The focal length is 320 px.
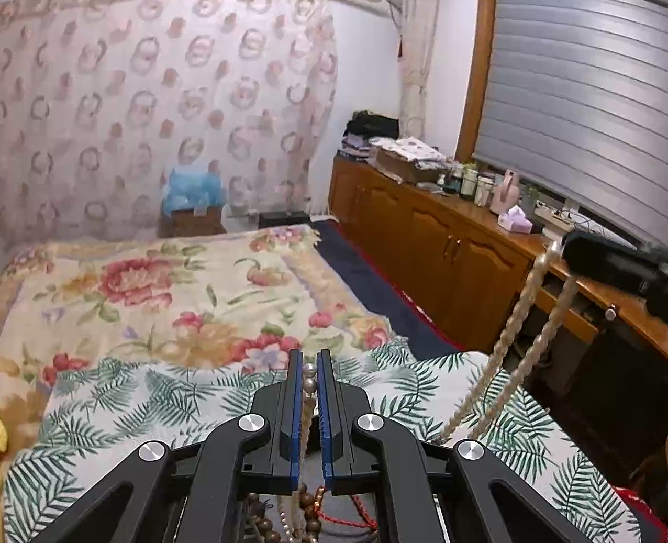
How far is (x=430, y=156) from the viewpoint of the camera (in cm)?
167.7

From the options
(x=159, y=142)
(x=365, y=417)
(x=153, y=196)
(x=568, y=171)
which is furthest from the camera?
(x=153, y=196)

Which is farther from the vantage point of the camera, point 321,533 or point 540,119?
point 540,119

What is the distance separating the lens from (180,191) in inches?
68.19

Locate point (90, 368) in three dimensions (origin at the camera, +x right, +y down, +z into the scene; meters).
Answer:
(-0.574, 0.230, 0.580)

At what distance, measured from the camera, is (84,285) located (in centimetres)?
84.0

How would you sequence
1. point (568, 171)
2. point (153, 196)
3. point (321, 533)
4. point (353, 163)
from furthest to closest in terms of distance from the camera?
point (353, 163) > point (153, 196) > point (568, 171) > point (321, 533)

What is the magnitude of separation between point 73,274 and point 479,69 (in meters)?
2.31

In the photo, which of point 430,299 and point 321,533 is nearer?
point 321,533

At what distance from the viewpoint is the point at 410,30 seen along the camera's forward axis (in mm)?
1688

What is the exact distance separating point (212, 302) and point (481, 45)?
2035mm

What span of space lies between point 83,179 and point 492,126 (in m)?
2.43

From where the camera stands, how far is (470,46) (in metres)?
1.53

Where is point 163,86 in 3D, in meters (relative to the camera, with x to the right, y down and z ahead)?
(-0.943, -1.061, 1.417)

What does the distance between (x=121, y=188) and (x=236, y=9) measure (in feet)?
4.21

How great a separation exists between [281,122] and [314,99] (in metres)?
0.28

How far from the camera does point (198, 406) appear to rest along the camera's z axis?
1.586 feet

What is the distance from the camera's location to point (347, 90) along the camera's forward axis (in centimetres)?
199.5

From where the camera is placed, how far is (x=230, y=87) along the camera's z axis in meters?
1.63

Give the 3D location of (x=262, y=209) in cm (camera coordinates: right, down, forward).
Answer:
(-47.3, -41.5, 209.2)

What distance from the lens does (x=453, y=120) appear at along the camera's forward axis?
1.80 meters

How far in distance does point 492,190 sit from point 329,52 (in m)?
1.35

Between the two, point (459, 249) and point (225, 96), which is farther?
point (225, 96)
